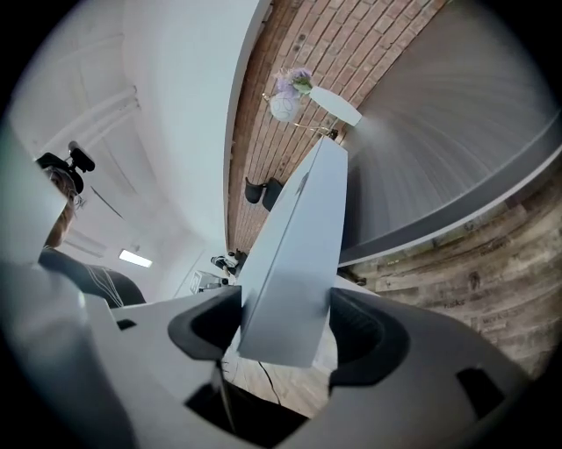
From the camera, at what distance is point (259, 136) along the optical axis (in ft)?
2.915

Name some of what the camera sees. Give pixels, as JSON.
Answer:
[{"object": "folder", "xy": [295, 254]}]

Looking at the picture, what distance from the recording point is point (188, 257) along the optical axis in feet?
11.526

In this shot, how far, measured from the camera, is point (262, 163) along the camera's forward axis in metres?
1.085

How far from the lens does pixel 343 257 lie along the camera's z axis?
16.5cm

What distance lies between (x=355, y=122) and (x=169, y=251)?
4948mm

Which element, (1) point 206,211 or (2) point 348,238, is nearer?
(2) point 348,238

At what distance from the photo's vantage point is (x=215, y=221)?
2.229 metres

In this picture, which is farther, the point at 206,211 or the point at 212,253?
the point at 212,253

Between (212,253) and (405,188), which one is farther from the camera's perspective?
(212,253)

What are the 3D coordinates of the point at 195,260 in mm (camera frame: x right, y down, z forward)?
(-2702, 1115, 3572)

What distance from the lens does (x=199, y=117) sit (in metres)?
0.739

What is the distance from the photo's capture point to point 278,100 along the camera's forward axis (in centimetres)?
42.5

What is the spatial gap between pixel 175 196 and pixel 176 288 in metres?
2.770

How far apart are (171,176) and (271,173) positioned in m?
1.662

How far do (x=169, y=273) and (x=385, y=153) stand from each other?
4869mm

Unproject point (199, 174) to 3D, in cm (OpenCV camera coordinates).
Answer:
(-93.9, -56.1, 129.8)

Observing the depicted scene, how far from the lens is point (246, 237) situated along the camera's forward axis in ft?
8.566
